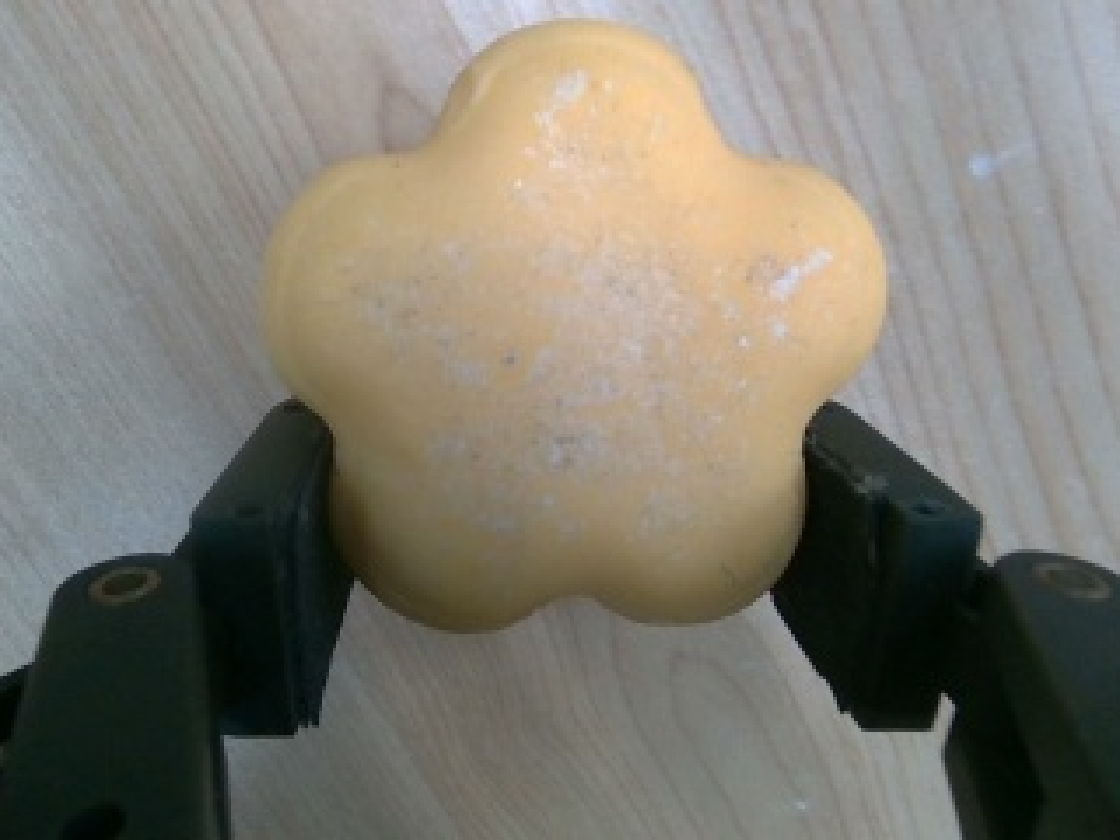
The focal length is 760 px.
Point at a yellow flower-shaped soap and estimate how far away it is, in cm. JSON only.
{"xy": [575, 292], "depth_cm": 7.1}
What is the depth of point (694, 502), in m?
0.077
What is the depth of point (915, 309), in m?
0.118
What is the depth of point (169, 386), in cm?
11.1
